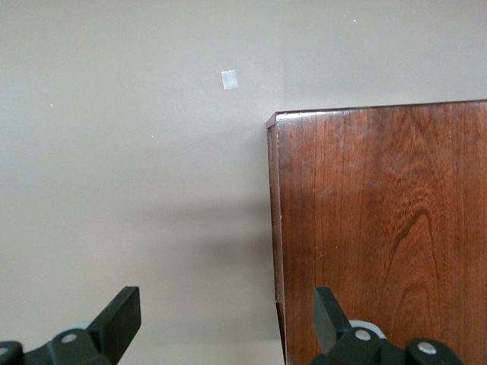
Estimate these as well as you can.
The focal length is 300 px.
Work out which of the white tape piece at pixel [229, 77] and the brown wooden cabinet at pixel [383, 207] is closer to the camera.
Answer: the brown wooden cabinet
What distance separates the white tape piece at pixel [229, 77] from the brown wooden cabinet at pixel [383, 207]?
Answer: 33.0 cm
